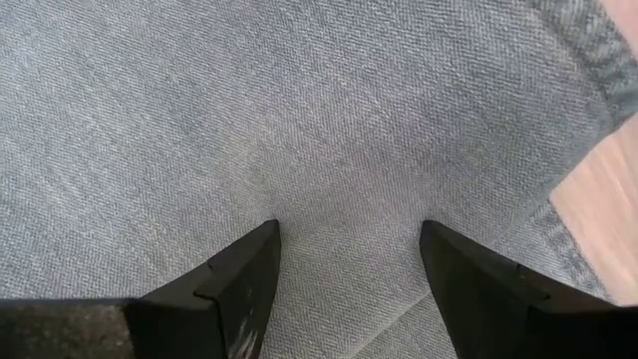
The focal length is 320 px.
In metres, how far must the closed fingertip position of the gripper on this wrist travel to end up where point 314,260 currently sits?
0.015

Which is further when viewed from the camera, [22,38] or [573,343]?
[22,38]

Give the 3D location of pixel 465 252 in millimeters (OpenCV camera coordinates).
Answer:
(36, 18, 80)

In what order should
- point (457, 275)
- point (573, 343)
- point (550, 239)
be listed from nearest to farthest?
point (573, 343), point (457, 275), point (550, 239)

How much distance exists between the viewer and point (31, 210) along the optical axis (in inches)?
4.48

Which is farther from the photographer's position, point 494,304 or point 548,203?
point 548,203

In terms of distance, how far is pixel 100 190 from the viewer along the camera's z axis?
11.3cm

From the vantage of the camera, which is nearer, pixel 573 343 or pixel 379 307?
pixel 573 343

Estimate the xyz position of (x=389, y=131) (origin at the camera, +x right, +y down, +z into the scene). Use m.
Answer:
(0.023, -0.016, 0.107)

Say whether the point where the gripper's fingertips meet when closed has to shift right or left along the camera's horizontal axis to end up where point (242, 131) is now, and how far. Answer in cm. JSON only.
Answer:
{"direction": "left", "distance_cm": 3.7}

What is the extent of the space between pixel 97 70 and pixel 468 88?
12.7 centimetres

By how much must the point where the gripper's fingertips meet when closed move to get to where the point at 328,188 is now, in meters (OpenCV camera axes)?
(-0.007, -0.016, -0.001)

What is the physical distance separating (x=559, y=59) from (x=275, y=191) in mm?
104

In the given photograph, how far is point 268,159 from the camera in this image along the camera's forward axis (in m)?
0.110

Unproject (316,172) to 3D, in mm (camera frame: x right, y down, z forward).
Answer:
(-1, -3, 108)

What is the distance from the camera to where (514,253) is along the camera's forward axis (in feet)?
0.371

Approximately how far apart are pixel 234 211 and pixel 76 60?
0.076 m

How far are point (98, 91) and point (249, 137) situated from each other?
55 mm

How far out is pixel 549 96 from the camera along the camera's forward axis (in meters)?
0.106

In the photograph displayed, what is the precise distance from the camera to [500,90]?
0.349 feet

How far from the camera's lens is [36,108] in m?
0.110

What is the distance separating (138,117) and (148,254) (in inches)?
1.90

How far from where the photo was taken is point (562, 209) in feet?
0.389

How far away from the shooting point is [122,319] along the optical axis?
0.116ft

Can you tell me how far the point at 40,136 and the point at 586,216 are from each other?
199mm

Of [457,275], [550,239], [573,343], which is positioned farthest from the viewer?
[550,239]

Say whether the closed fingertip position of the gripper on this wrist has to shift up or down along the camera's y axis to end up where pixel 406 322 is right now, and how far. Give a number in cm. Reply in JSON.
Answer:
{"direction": "down", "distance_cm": 3.0}
